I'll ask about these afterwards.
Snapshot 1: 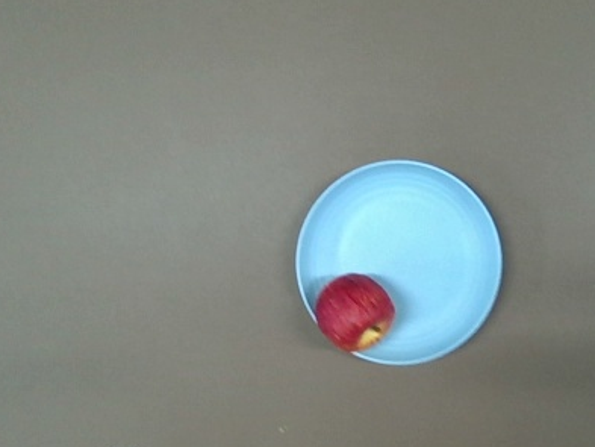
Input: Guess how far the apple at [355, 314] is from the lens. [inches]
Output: 20.7
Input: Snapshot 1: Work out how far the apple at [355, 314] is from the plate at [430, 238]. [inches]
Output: 4.6
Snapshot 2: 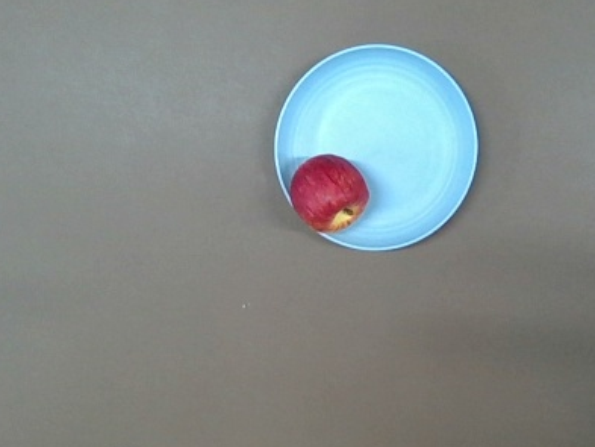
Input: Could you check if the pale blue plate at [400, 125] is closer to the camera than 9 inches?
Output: no
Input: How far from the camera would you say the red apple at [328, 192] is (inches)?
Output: 21.4
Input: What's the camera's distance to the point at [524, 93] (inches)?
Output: 22.8
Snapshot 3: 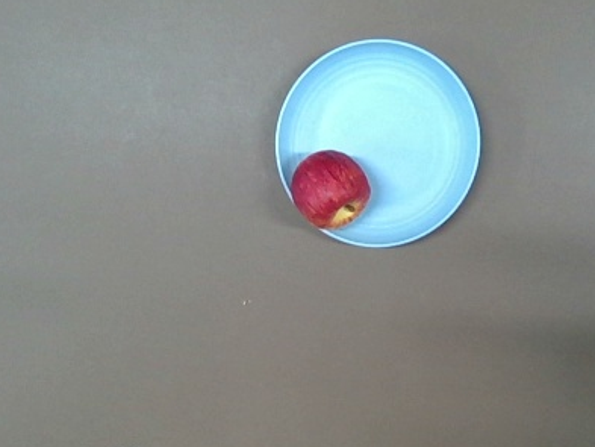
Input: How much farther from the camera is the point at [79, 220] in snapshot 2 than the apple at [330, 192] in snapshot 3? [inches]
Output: 4.4
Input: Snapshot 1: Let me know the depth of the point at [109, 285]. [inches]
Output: 25.6
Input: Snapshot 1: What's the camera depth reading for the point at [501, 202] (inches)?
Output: 22.5
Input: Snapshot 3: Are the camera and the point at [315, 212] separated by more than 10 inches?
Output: yes
